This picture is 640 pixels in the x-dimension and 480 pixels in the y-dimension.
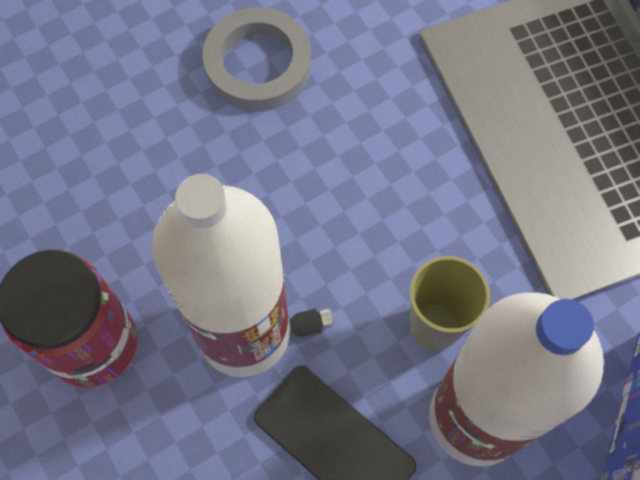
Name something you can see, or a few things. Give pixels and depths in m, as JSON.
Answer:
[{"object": "jar", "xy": [67, 318], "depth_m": 0.668}, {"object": "bottle", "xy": [516, 378], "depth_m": 0.535}]

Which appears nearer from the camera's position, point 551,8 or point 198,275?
point 198,275

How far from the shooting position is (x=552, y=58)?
2.982 ft

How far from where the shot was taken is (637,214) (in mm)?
843

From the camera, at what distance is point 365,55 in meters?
0.926

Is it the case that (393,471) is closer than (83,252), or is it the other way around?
(393,471)

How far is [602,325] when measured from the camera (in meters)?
0.816

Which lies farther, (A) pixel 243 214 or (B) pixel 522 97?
(B) pixel 522 97

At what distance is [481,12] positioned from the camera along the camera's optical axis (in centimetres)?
93.2

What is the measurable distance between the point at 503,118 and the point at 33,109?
49.1 centimetres

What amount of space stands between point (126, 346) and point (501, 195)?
390mm

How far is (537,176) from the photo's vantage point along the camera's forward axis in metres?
0.860

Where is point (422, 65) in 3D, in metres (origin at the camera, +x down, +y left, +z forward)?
(-0.187, -0.110, 0.921)

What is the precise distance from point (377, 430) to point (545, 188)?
0.294 meters

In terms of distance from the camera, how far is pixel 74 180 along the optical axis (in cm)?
87.3

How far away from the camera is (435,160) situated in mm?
880

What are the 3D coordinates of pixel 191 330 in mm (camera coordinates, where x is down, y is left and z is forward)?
(74, 104, 697)

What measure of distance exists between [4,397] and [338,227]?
1.157 feet
